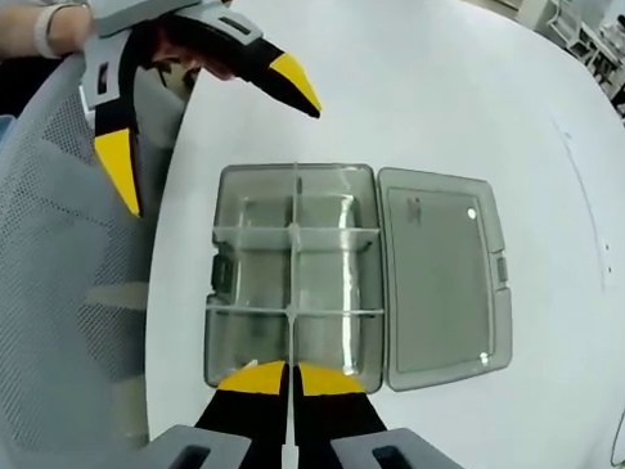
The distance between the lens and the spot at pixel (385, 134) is 27 cm.
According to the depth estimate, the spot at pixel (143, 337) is 24 cm from the camera.
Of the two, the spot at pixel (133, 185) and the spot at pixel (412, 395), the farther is the spot at pixel (412, 395).
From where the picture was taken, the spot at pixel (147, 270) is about 26 cm away.
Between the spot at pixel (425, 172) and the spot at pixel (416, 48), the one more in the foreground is the spot at pixel (425, 172).
